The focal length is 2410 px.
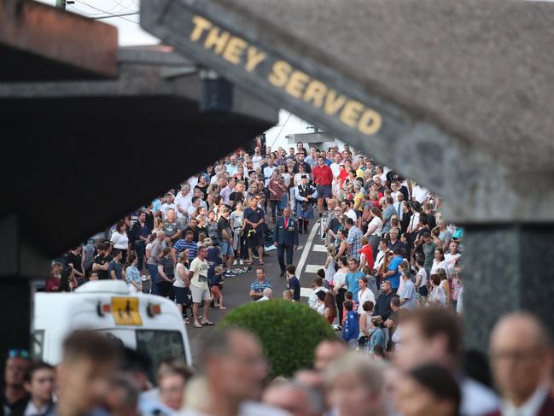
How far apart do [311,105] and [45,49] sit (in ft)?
7.89

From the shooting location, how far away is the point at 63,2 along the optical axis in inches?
2719

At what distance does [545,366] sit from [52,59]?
7716mm

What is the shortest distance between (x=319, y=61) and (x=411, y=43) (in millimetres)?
1167

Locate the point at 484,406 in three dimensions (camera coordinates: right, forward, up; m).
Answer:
(1.00, 11.55, -0.95)

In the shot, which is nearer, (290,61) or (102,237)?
(290,61)

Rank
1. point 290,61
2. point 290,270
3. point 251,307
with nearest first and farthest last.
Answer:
1. point 290,61
2. point 251,307
3. point 290,270

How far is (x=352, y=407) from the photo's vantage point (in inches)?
438

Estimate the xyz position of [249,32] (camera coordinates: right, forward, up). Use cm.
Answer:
(-19, 1709, 124)

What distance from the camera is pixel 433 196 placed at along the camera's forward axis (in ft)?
205

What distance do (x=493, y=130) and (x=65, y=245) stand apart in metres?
10.3

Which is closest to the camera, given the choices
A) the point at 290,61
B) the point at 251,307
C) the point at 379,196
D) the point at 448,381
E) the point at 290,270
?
the point at 448,381

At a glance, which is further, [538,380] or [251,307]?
[251,307]

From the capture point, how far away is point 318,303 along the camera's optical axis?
50.5 meters

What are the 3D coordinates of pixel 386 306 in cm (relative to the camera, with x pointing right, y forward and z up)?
(213, 4694, -192)

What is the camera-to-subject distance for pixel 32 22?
59.2 feet

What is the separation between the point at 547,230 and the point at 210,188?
55.3 m

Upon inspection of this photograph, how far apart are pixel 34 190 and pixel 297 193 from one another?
154 feet

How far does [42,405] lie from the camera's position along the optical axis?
18.3 m

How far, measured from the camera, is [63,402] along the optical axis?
11.8 meters

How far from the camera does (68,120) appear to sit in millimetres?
22125

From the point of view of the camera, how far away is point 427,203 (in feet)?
196

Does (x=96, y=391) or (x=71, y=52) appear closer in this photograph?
(x=96, y=391)
